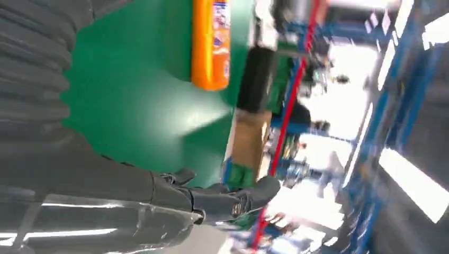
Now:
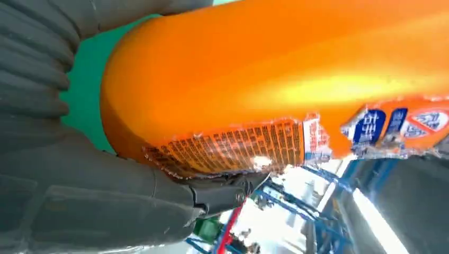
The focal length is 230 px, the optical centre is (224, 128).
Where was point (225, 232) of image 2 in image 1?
[260, 217]
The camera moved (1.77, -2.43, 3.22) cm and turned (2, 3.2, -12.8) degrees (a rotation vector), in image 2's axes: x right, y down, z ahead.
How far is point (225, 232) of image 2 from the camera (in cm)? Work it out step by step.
In image 1: (260, 217)
Lens distortion: small
With the camera's turn undone = (260, 217) rotated by (-2, -3.2, 12.8) degrees = (226, 230)
Disparity in y = 230 − 232 = -2 px, too small to triangulate
Depth by eye ≈ 246.3 cm
